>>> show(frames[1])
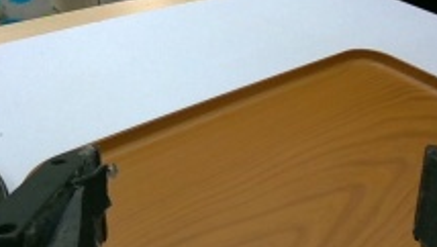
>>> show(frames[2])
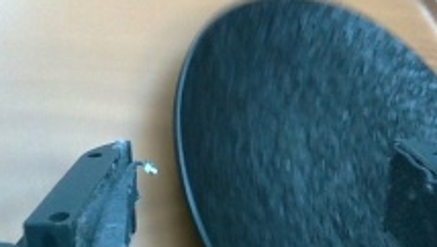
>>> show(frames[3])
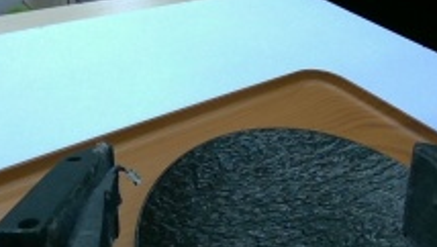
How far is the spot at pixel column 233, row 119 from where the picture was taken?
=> 15.3 inches
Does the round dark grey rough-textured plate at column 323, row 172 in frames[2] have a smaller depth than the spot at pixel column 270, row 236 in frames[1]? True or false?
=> true
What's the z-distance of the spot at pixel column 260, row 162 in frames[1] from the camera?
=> 13.1 inches
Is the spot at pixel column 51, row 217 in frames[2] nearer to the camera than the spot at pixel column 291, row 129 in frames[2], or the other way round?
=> the spot at pixel column 51, row 217 in frames[2]
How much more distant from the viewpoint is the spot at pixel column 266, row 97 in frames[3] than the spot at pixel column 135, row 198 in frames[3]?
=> 5.0 inches
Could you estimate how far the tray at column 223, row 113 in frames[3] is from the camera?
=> 15.5 inches
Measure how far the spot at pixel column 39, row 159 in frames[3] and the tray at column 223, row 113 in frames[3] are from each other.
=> 6.2 inches
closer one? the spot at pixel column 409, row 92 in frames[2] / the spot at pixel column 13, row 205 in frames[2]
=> the spot at pixel column 13, row 205 in frames[2]
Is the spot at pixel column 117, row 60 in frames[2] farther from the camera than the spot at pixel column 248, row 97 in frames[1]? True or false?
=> false
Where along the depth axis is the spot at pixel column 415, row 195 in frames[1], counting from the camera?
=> 12.3 inches
